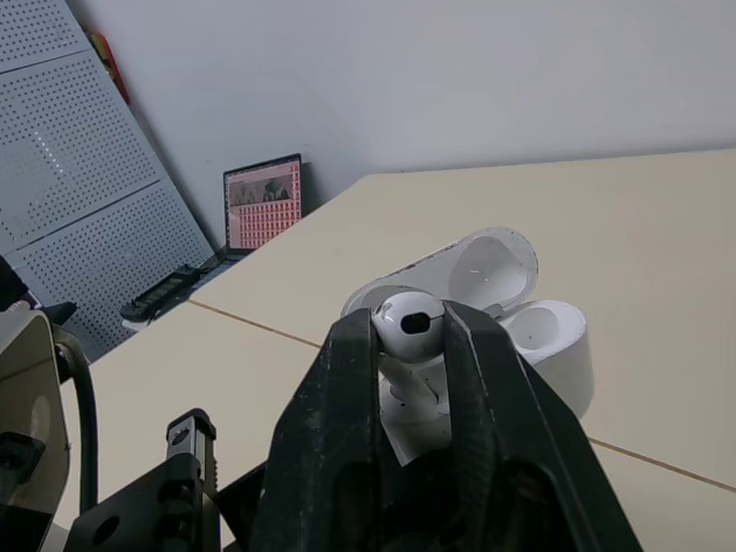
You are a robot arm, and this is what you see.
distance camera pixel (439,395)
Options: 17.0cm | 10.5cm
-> 10.5cm
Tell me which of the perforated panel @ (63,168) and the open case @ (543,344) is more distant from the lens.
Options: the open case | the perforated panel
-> the perforated panel
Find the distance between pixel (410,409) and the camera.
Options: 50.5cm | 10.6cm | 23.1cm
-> 10.6cm
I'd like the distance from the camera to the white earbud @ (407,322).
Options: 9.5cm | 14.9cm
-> 9.5cm
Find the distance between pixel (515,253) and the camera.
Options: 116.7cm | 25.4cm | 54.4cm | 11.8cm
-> 11.8cm
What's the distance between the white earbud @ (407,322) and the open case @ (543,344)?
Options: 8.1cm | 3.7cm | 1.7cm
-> 3.7cm
